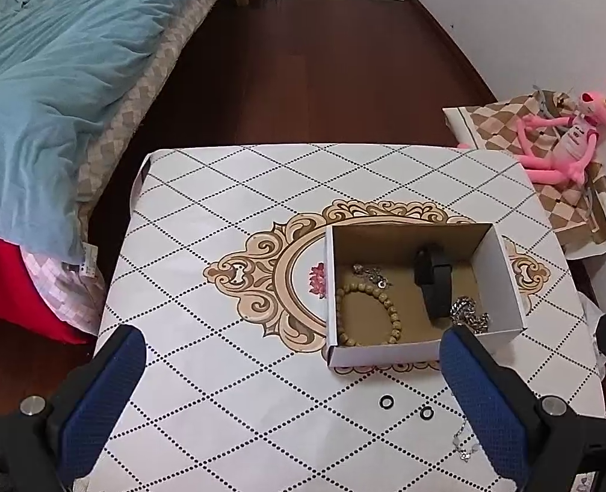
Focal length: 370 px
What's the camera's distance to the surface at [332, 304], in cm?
30.8
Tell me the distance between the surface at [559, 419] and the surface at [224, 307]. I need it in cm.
35.1
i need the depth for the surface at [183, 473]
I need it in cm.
28.4
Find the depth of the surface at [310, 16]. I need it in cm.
183.8
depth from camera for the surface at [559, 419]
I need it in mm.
63
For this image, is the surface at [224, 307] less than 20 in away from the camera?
Yes
